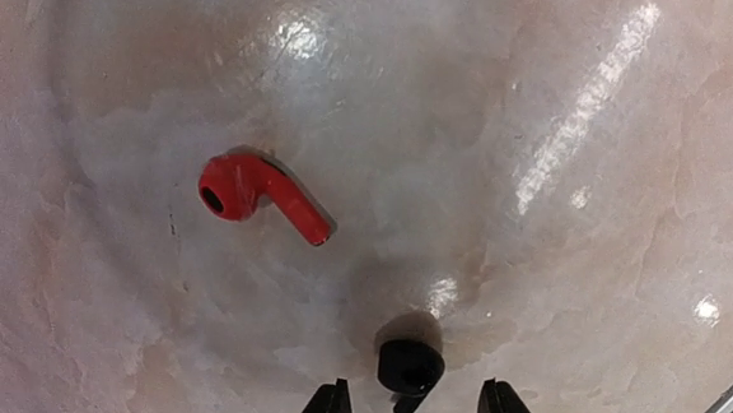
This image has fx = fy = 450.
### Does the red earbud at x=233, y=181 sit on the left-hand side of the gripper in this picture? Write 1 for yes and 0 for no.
1

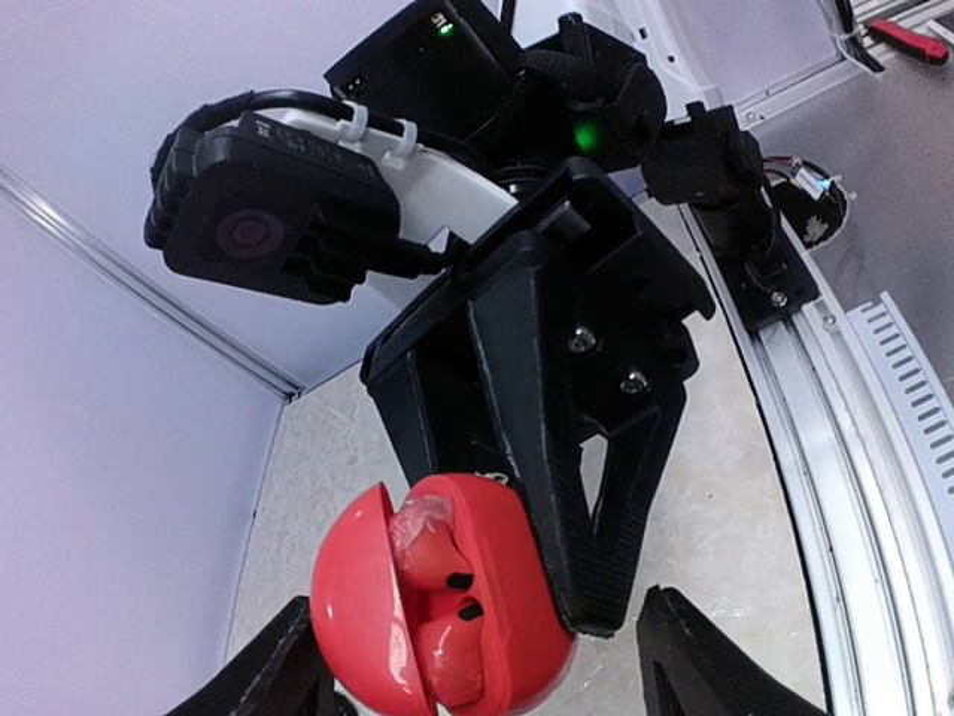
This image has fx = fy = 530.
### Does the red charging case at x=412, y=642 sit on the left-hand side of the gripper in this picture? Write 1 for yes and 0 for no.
1

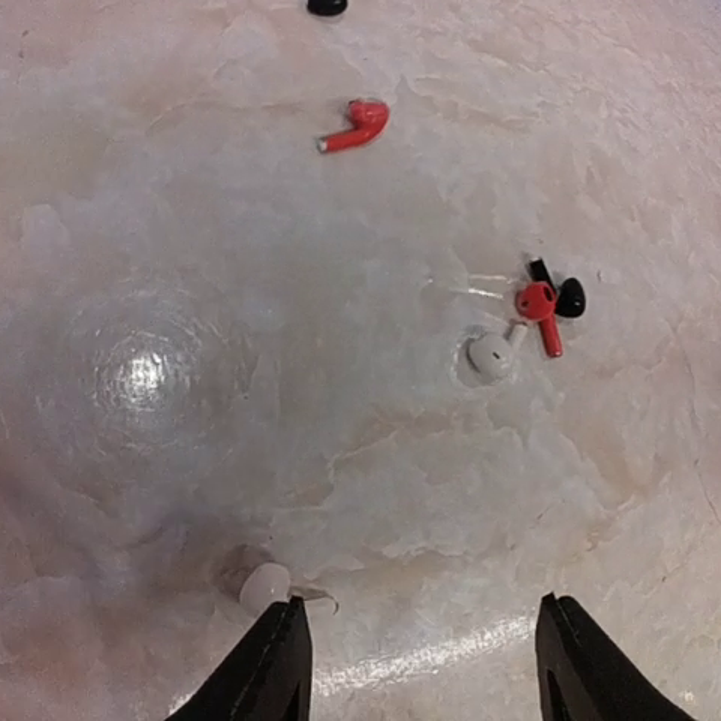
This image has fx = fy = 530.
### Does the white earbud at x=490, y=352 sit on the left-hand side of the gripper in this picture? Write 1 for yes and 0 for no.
0

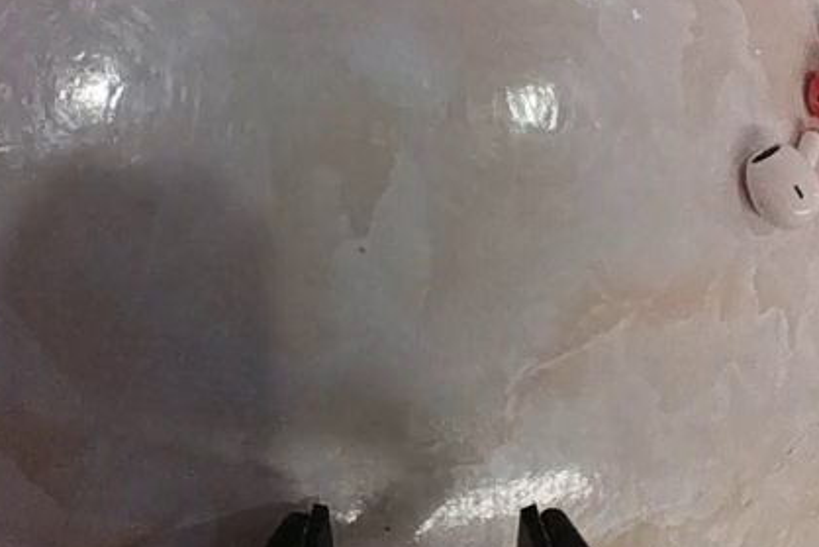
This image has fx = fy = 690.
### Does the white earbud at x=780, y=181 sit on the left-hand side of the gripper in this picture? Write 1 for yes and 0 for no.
0

